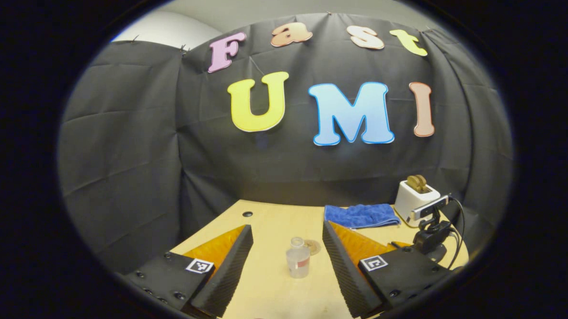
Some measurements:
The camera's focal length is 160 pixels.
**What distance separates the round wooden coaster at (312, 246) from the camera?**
Close to 19.4 in.

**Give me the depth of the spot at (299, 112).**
Its depth is about 26.8 in.

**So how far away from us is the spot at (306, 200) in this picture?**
Looks like 30.4 in.

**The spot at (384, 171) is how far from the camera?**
It's 24.9 in away.

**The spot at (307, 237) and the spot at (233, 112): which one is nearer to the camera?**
The spot at (307, 237) is nearer.

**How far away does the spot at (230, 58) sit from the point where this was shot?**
29.1 in or so.

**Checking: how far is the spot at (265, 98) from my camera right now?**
28.3 in.

